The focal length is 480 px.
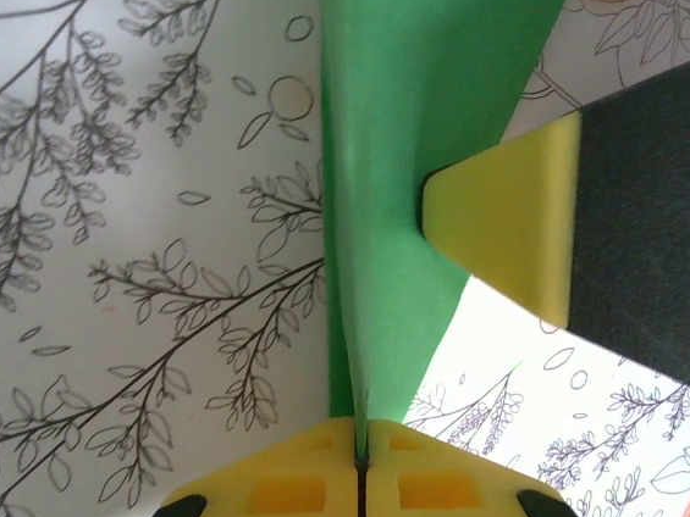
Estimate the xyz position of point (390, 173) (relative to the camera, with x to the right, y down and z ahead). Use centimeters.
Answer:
(1.0, -1.9, 10.5)

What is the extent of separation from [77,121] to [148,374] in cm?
4.9

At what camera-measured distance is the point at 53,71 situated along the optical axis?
0.082 meters

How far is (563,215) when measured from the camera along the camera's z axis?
0.074 m

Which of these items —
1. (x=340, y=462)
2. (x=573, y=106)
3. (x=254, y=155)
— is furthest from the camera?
(x=573, y=106)

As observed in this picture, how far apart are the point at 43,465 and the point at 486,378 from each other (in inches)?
3.95

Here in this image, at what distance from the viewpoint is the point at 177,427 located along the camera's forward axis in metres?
0.096

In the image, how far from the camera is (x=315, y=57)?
0.321ft

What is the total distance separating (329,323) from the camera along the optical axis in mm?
106

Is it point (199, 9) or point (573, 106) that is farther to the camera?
point (573, 106)

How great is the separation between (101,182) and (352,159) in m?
0.048

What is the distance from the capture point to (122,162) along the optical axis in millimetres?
87

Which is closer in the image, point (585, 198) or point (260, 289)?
point (585, 198)

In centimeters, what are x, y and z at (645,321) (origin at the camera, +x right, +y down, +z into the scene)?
(4.5, 0.9, 6.9)

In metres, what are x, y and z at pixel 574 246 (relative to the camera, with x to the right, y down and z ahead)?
(0.036, -0.002, 0.074)

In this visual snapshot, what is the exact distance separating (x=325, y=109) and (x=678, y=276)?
2.76 inches

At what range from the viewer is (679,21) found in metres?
0.134

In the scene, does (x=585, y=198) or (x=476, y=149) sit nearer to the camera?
(x=585, y=198)

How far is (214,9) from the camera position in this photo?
0.295 feet

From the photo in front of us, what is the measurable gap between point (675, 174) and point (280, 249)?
69mm

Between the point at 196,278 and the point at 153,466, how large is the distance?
39 millimetres

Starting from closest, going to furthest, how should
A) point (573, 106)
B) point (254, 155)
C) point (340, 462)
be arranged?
point (340, 462), point (254, 155), point (573, 106)

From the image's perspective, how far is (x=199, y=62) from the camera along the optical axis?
0.090 metres
